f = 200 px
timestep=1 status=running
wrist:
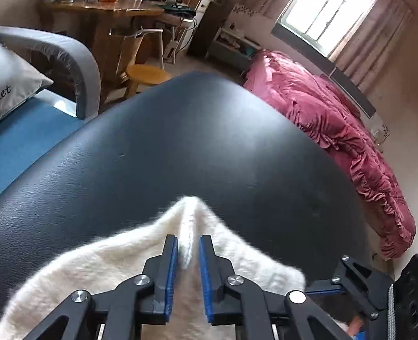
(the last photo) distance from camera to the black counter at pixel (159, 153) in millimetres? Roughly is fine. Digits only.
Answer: 209
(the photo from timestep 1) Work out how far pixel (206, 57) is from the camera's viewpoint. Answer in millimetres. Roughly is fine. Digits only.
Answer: 2217
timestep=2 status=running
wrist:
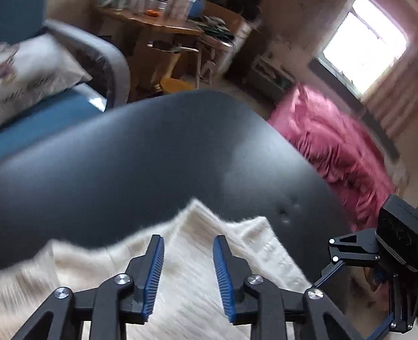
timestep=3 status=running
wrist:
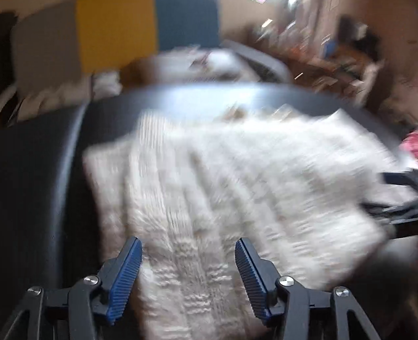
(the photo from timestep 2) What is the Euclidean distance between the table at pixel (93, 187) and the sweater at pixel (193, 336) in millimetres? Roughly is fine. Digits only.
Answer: 176
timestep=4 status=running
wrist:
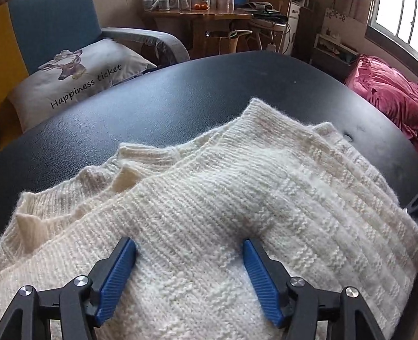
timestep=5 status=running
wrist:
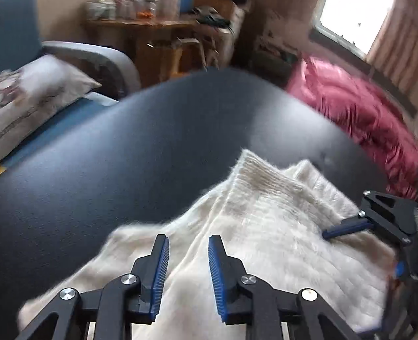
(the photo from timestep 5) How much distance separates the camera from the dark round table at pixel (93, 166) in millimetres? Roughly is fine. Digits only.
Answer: 202
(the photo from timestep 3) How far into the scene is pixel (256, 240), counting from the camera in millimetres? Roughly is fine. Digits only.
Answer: 155
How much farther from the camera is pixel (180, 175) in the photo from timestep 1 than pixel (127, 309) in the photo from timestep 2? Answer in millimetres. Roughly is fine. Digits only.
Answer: 145
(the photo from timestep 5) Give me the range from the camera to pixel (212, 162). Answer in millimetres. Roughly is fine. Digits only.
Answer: 248
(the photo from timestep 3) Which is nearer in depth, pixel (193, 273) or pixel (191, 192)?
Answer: pixel (193, 273)
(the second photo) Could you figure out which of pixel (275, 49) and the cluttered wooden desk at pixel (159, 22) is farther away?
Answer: pixel (275, 49)
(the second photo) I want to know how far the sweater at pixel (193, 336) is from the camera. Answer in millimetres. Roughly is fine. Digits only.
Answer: 127
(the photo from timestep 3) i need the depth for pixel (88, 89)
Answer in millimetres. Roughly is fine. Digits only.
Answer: 597
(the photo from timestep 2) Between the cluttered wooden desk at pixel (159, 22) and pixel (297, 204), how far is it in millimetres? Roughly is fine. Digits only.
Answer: 1018
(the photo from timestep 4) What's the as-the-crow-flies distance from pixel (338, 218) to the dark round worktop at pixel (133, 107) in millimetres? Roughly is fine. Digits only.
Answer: 265
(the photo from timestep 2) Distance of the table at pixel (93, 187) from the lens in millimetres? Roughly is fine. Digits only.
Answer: 191
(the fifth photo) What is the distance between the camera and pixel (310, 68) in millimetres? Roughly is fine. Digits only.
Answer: 1150
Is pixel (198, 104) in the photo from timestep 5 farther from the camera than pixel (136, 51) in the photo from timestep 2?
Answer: Nope.
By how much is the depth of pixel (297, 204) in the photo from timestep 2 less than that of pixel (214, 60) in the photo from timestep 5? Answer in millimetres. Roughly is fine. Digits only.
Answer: 1257
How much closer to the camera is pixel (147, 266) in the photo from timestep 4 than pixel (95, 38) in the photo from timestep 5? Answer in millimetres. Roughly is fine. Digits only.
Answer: 818
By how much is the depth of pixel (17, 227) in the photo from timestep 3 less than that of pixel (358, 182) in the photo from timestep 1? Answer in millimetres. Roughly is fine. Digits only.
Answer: 696
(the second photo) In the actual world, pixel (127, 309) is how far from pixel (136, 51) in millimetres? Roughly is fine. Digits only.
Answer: 1096
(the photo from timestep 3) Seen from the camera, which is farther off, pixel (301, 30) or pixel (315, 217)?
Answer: pixel (301, 30)
